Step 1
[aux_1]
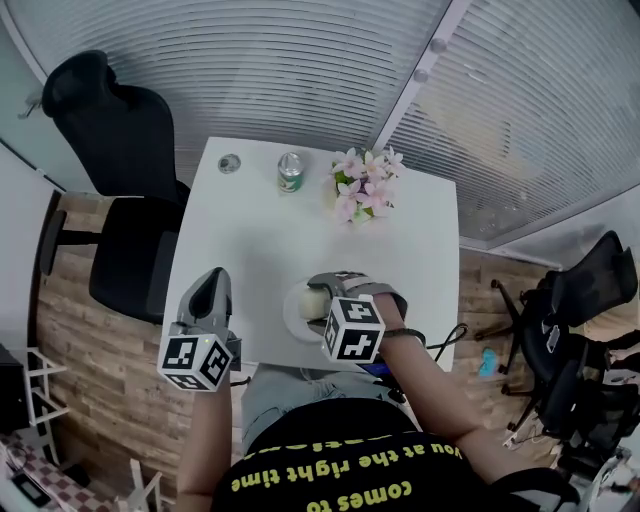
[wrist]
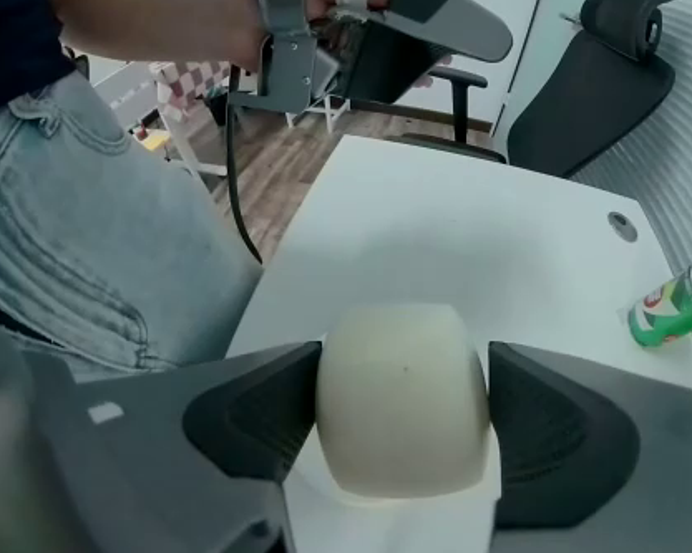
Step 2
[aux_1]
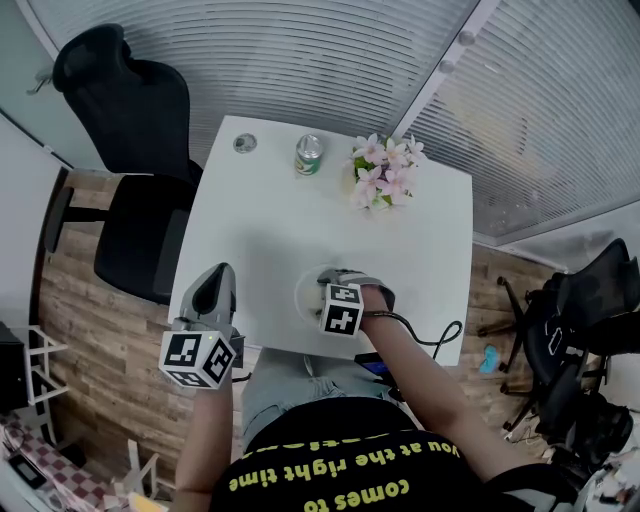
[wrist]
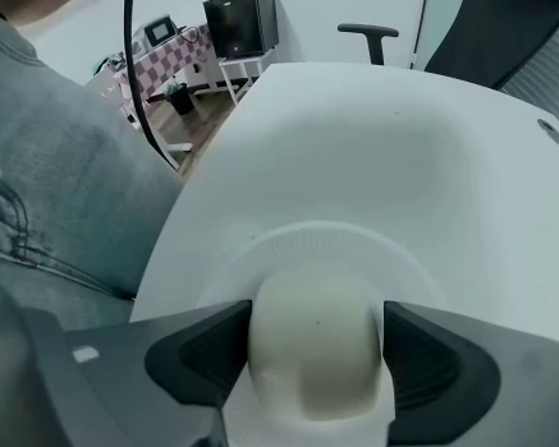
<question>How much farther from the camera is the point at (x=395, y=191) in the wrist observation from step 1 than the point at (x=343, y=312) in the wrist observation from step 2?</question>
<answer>0.25 m</answer>
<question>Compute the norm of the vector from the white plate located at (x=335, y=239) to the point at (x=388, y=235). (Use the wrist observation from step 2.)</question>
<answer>Roughly 0.04 m</answer>
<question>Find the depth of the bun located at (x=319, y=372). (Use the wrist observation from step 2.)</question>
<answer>Roughly 0.06 m</answer>
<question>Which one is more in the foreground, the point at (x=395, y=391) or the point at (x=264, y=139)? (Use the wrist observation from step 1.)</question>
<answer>The point at (x=395, y=391)</answer>
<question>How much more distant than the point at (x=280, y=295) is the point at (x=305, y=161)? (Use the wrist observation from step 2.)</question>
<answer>Roughly 0.08 m</answer>
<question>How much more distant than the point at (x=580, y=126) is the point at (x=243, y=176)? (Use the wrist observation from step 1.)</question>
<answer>Roughly 1.20 m</answer>
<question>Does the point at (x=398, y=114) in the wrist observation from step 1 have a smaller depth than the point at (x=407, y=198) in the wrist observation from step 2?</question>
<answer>No</answer>
